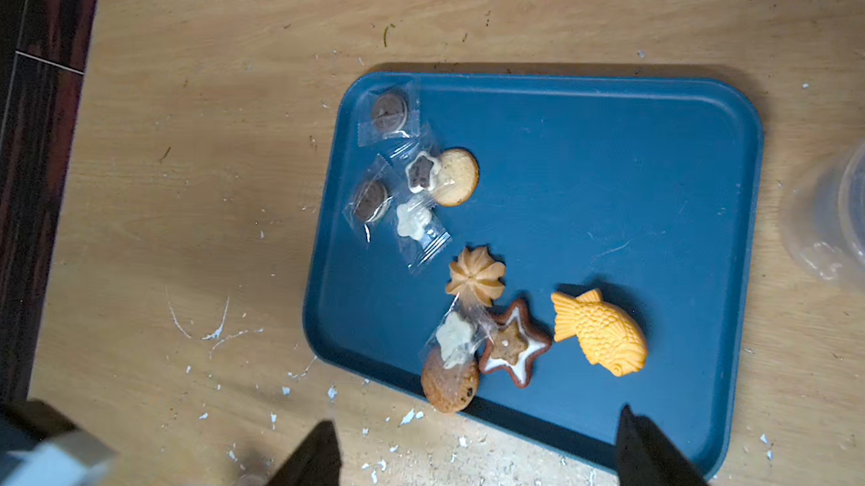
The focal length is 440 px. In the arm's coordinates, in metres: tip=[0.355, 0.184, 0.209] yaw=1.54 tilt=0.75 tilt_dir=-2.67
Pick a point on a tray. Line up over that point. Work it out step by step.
Tray: pixel (619, 184)
Spot straight below the gripper: (600, 340)
Gap right in the picture ≈ 0.013 m
Gap up in the picture ≈ 0.088 m
Picture right, in the arm's axes = (cos(yaw), sin(yaw)) = (cos(1.54), sin(1.54)) = (0.031, 1.000)
Picture up, in the arm's axes = (-sin(yaw), cos(yaw)) = (-1.000, 0.031)
Move = gap right * picture right + gap up * picture up = 0.013 * (0.031, 1.000) + 0.088 * (-1.000, 0.031) = (-0.088, 0.016) m
Goal = tip + move = (0.355, 0.184) + (-0.088, 0.016) = (0.267, 0.200) m
Distance to move = sqrt((-0.088)^2 + 0.016^2) = 0.089 m
Lined up already (within 0.02 m)? 0.089 >= 0.02, so no
